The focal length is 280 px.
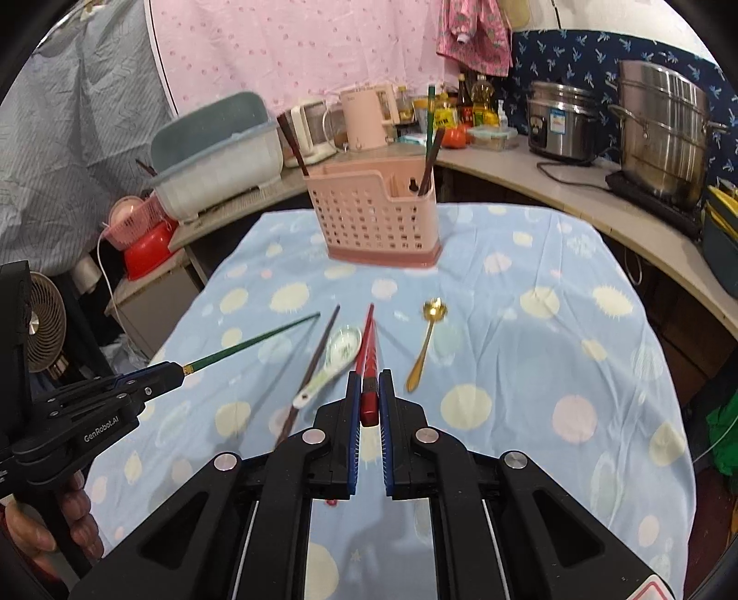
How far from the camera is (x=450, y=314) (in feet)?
1.057

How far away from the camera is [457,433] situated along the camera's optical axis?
0.220 meters

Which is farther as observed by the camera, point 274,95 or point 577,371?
point 274,95

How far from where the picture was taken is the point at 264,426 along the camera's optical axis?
0.838ft

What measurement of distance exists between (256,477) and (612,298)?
39.9cm

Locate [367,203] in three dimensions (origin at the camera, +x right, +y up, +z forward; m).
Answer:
(-0.005, 0.143, 0.364)

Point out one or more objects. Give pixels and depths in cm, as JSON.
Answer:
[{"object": "pink basket", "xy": [376, 222], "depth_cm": 38.1}]

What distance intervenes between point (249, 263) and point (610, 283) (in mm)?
599

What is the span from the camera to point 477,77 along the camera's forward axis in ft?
2.729

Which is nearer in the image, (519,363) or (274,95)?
(519,363)

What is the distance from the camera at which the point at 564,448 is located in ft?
0.590

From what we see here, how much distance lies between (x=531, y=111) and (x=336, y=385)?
938mm

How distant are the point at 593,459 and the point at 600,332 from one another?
14.6 cm

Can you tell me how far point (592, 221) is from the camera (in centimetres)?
39.6

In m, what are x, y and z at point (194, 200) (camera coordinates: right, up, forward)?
(-0.489, 0.306, 0.641)

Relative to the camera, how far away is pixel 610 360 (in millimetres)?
210

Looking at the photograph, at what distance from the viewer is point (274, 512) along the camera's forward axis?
4.6 cm

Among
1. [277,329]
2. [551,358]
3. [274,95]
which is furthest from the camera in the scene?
[274,95]
